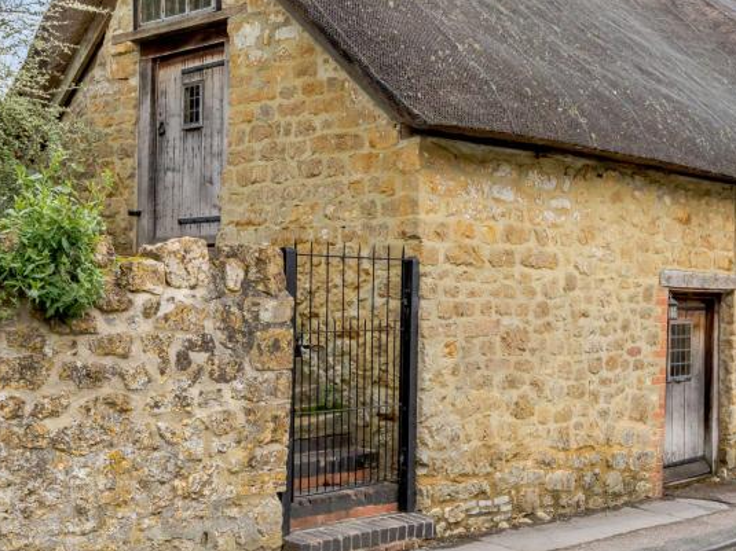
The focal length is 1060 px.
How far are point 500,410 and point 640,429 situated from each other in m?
2.10

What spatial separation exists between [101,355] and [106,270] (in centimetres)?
48

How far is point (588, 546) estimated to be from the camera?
26.8 feet

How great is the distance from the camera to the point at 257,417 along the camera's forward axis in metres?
6.79

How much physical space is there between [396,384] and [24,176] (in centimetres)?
330

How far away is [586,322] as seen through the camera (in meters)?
9.34

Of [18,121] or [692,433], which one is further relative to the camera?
[692,433]

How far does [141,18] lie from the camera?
1071 cm

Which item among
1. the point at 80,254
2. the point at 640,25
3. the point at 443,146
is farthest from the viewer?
the point at 640,25

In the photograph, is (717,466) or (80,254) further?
(717,466)

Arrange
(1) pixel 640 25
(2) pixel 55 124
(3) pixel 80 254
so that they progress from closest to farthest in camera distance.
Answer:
(3) pixel 80 254 → (2) pixel 55 124 → (1) pixel 640 25

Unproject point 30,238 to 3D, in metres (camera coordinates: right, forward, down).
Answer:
(-1.79, 5.69, -0.20)

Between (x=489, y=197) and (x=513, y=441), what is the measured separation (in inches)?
78.9

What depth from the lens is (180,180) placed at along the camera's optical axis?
10.5 meters

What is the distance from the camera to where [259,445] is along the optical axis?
22.3 ft

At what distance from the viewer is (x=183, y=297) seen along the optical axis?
6.43 metres

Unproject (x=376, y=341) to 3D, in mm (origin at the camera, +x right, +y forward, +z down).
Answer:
(64, 8153, 502)

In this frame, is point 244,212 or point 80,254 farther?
point 244,212

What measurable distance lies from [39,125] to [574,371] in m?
5.20

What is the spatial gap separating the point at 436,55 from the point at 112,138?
14.4 ft

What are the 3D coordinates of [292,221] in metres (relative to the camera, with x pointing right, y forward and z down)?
(-0.65, 9.09, -0.46)

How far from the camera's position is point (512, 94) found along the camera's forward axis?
26.8 feet

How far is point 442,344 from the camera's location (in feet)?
26.6
